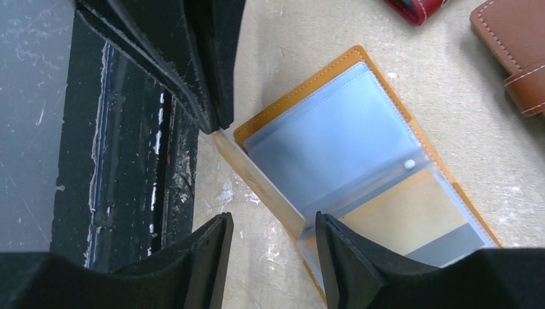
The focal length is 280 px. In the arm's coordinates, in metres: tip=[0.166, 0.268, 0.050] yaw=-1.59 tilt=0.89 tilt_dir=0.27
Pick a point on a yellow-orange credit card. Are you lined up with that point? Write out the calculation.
Yellow-orange credit card: at (411, 215)
Going straight down, the gripper lands at: (294, 218)
Offset right in the picture ≈ 0.070 m
Offset up in the picture ≈ 0.004 m
Picture right, in the arm's axes = (cos(yaw), sin(yaw)) = (cos(-1.59), sin(-1.59)) = (-0.019, -1.000)
Picture up, in the arm's axes = (-sin(yaw), cos(yaw)) = (1.000, -0.019)
Move = offset right × picture right + offset up × picture up = 0.070 × (-0.019, -1.000) + 0.004 × (1.000, -0.019) = (0.003, -0.070) m
Goal = tip + move = (0.166, 0.268) + (0.003, -0.070) = (0.169, 0.198) m
Length of the move = √(0.003² + (-0.070)²) = 0.070 m
Lined up (within 0.02 m)? 0.070 ≥ 0.02, so no
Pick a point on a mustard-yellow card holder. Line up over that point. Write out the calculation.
Mustard-yellow card holder: at (360, 58)
Going straight down, the gripper lands at: (294, 218)
Offset right in the picture ≈ 0.046 m
Offset up in the picture ≈ 0.100 m
Picture right, in the arm's axes = (cos(yaw), sin(yaw)) = (cos(-1.59), sin(-1.59)) = (-0.019, -1.000)
Picture up, in the arm's axes = (-sin(yaw), cos(yaw)) = (1.000, -0.019)
Move = offset right × picture right + offset up × picture up = 0.046 × (-0.019, -1.000) + 0.100 × (1.000, -0.019) = (0.099, -0.048) m
Goal = tip + move = (0.166, 0.268) + (0.099, -0.048) = (0.265, 0.220) m
Length of the move = √(0.099² + (-0.048)²) = 0.110 m
Lined up to begin with (within 0.02 m)? 0.110 ≥ 0.02, so no
